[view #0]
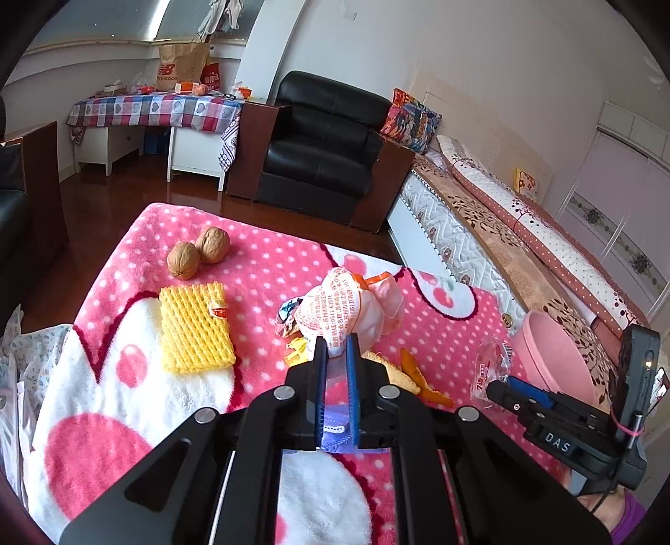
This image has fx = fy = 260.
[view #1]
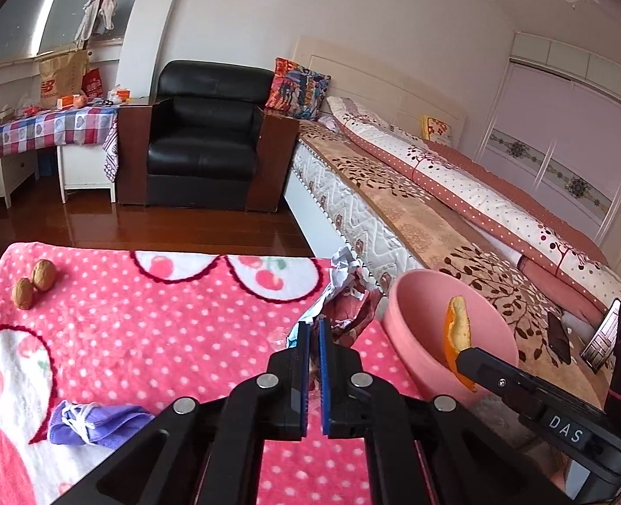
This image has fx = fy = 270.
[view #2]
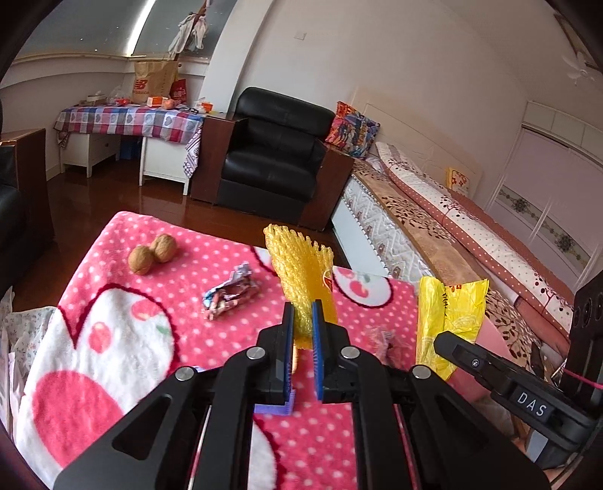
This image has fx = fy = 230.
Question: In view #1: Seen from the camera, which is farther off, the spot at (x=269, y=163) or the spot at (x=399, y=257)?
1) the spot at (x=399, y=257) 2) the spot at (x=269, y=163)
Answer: 2

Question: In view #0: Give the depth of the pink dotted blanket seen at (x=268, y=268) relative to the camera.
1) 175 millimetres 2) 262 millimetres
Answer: 2

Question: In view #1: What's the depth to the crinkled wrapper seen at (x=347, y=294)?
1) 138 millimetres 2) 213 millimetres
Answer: 1

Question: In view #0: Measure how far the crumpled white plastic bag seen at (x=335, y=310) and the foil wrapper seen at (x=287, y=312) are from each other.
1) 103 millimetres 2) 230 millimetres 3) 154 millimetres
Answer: 1

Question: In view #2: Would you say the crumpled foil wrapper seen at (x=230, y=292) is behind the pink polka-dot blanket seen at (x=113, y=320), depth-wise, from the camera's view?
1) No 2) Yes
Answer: 2

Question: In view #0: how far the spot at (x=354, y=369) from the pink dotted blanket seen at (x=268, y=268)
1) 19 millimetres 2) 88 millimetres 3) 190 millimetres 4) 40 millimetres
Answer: 3

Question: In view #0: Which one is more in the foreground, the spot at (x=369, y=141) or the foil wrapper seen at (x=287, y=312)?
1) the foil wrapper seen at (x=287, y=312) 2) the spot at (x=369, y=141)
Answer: 1

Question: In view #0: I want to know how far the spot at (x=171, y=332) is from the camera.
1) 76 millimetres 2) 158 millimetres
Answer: 2

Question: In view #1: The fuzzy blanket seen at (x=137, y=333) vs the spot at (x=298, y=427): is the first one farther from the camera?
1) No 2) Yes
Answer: 2

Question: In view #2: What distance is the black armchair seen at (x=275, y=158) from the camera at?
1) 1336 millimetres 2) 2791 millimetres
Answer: 1

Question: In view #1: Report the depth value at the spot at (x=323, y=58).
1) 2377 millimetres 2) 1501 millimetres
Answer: 2

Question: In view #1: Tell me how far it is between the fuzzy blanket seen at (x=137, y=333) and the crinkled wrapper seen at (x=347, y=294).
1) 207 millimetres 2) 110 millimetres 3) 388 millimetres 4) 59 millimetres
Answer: 1

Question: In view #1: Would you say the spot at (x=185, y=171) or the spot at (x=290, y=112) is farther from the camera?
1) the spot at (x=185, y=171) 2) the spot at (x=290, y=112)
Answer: 2

